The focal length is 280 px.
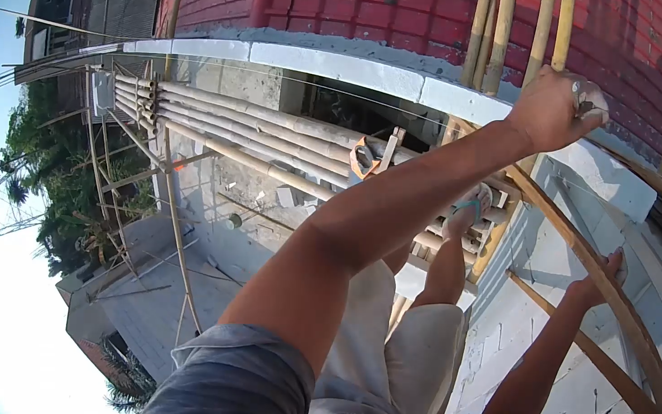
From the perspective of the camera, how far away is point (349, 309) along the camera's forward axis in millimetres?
553

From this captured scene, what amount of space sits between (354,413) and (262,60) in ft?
3.036

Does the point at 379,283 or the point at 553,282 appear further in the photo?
the point at 553,282

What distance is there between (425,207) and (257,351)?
0.198 meters

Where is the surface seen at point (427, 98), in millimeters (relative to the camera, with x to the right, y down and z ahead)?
(232, -264, 610)

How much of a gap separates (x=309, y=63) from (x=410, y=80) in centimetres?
29.2

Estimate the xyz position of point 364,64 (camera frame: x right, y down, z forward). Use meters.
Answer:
(0.081, -0.364, 0.644)

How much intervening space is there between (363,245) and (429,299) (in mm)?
484

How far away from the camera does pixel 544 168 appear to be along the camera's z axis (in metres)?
1.289

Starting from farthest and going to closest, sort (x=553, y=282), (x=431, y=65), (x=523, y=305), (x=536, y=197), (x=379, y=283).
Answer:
(x=431, y=65) → (x=523, y=305) → (x=553, y=282) → (x=379, y=283) → (x=536, y=197)

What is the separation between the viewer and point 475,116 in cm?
56.7

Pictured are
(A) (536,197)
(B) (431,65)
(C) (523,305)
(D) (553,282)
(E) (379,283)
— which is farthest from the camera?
(B) (431,65)

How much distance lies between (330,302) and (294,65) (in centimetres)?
72.4

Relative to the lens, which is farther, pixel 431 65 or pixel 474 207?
pixel 431 65

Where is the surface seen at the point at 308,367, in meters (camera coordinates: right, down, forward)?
(-0.017, 0.106, 0.163)

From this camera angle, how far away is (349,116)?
5.610m

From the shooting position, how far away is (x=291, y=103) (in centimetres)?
250.1

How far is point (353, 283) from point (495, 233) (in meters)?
0.676

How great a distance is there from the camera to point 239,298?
8.04 inches

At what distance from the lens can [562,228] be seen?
0.259 meters

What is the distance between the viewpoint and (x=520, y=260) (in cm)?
122.5

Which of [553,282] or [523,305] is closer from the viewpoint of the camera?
[553,282]

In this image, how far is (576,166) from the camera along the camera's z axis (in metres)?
0.424
